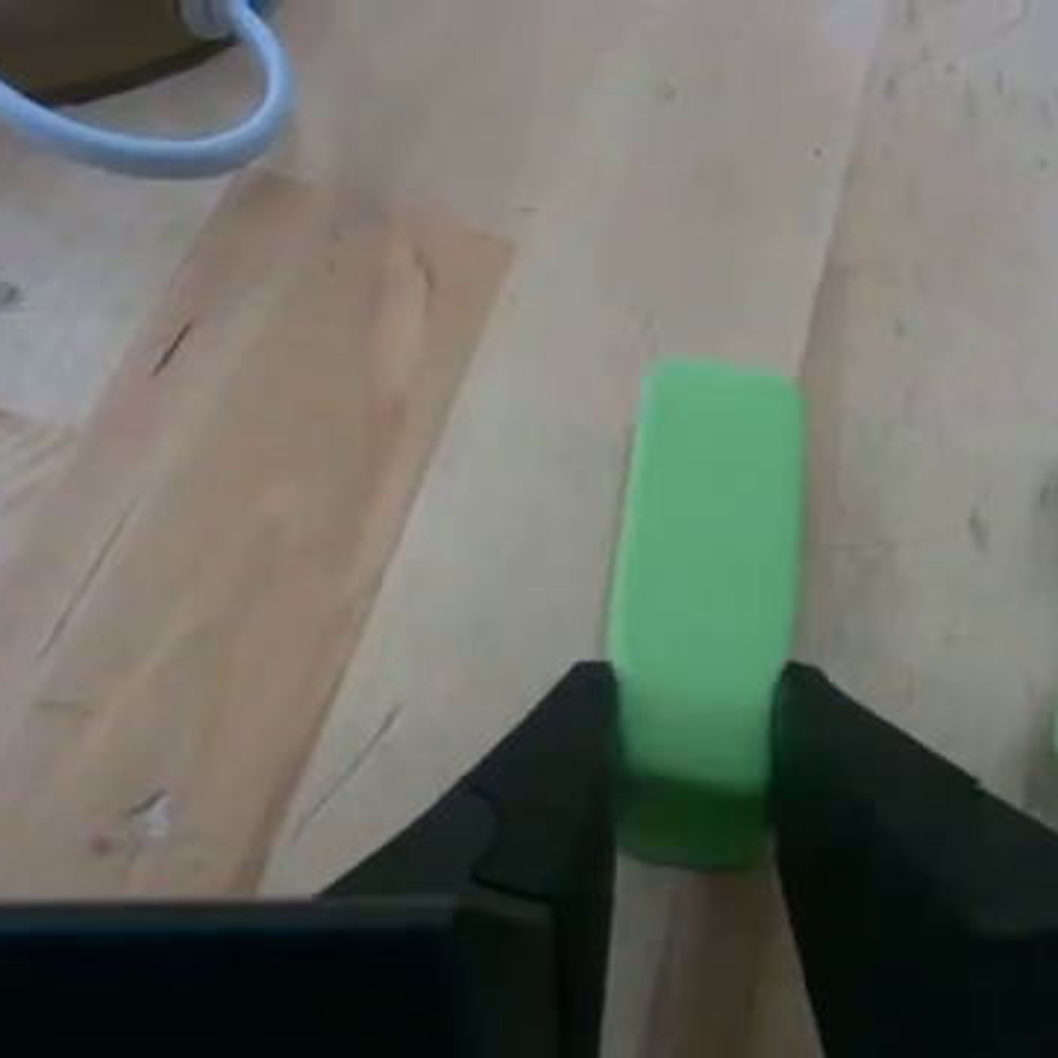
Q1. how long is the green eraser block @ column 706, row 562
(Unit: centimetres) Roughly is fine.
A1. 6 cm

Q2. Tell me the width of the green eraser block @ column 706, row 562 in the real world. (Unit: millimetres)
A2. 20 mm

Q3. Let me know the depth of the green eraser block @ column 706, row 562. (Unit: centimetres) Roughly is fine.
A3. 11 cm

